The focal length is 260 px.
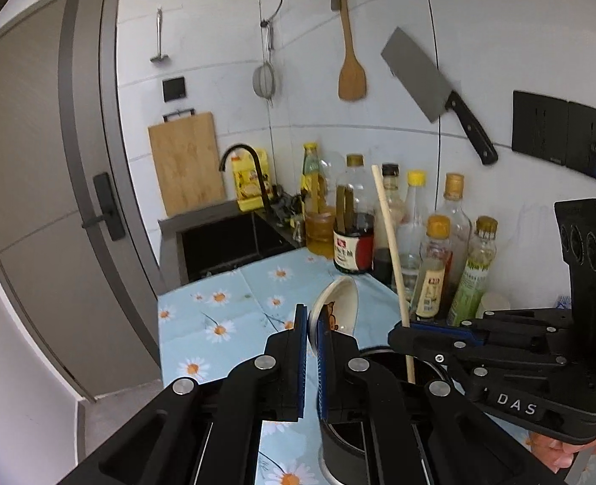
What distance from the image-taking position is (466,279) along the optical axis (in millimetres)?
341

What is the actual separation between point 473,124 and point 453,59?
0.119 meters

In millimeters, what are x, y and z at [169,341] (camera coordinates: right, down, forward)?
(-252, 189, 440)

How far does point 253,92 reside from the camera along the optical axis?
3.040 feet

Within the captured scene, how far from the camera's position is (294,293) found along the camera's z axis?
546 mm

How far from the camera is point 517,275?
0.985 ft

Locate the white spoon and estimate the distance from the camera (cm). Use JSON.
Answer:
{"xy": [336, 308], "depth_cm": 13.5}

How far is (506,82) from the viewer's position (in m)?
0.223

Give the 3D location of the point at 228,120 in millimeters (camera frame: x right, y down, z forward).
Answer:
(-281, -482, 937)

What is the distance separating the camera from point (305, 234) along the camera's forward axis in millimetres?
756

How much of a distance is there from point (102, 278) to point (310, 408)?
1.089 metres

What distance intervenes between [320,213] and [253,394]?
57.3 centimetres

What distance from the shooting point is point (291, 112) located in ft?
2.682

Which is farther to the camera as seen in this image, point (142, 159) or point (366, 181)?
point (142, 159)

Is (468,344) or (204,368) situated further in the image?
(204,368)

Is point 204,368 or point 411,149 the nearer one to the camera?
point 204,368

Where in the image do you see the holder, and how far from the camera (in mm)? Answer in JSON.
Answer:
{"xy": [342, 452], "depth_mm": 132}

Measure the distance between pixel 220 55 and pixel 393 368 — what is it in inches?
43.61

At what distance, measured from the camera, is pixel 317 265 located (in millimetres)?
631
